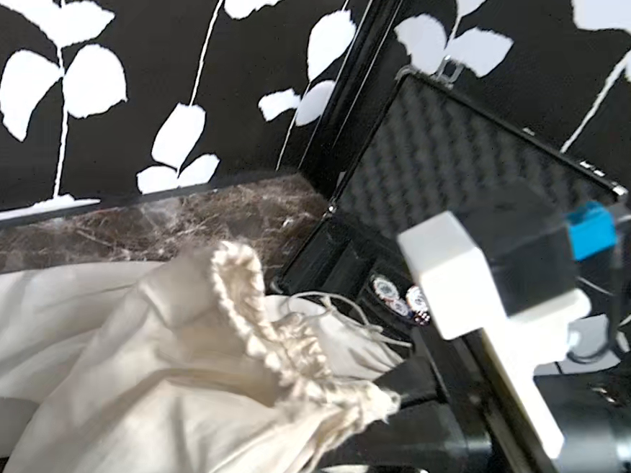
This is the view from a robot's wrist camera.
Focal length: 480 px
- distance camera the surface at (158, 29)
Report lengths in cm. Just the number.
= 55.0
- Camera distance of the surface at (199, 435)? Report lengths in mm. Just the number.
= 179
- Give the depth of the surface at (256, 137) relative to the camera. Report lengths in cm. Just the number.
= 78.9
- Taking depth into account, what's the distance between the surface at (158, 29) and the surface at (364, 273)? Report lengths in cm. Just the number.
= 39.0
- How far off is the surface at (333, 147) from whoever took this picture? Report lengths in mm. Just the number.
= 907
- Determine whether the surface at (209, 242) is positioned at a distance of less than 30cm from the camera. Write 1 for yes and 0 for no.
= 0
